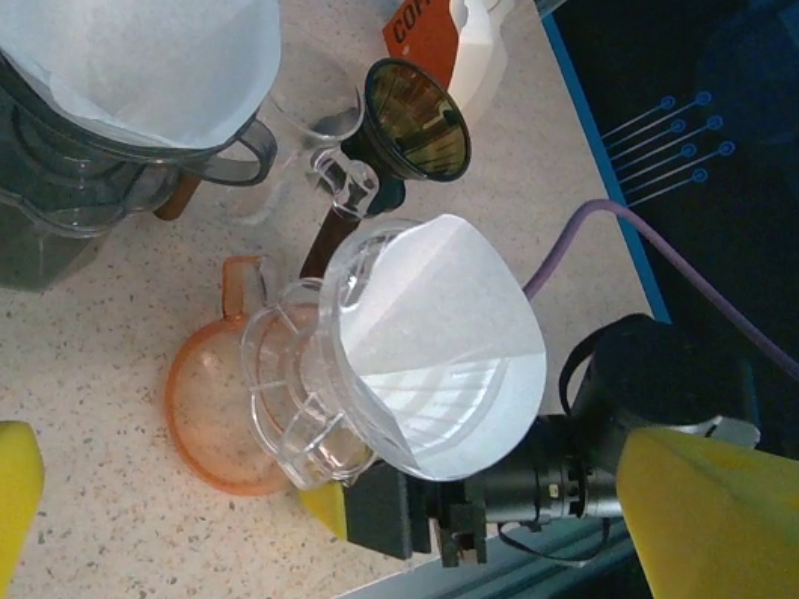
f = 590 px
**Question:** After mirroring the image left-to-right, which would appear higher, the dark carafe located at (3,198) or the white coffee filter located at (440,341)?
a) the dark carafe
b) the white coffee filter
**Answer:** a

**Question:** After turning this image a quarter turn counterclockwise, is the dark green dripper located at (418,122) above or below the dark carafe located at (3,198)?
a) below
b) above
**Answer:** b

**Question:** Along the image's horizontal, which way should someone push the white coffee filter located at (440,341) to move it toward the dark carafe located at (3,198), right or left?
a) left
b) right
**Answer:** a

**Question:** Using a camera frame where z increases straight out from the lens, is the z value of the white coffee filter located at (440,341) larger than that of the dark green dripper located at (418,122)?
a) yes
b) no
**Answer:** b

**Question:** Which would a lidar pulse from the camera bounce back from sooner: the dark carafe located at (3,198) or the dark green dripper located at (418,122)?
a) the dark carafe
b) the dark green dripper
**Answer:** a

**Question:** Once the picture is rotated 180 degrees, which would have the smaller top-origin y pixel value, the white coffee filter located at (440,341) or the dark carafe located at (3,198)?
a) the white coffee filter
b) the dark carafe
**Answer:** a

